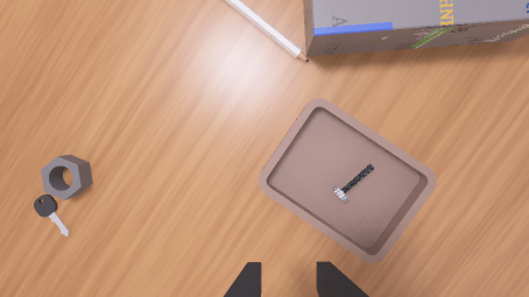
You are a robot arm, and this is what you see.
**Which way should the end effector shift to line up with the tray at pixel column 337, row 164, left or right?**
Right.

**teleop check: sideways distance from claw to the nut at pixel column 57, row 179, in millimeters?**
189 mm to the left.

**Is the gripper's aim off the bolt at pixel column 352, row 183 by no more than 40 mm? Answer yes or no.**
No.

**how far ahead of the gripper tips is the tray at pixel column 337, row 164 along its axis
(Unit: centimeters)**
11.9 cm.

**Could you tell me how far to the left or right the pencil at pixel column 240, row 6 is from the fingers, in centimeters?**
3.1 cm to the left.

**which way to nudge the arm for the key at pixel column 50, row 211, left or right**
Left.

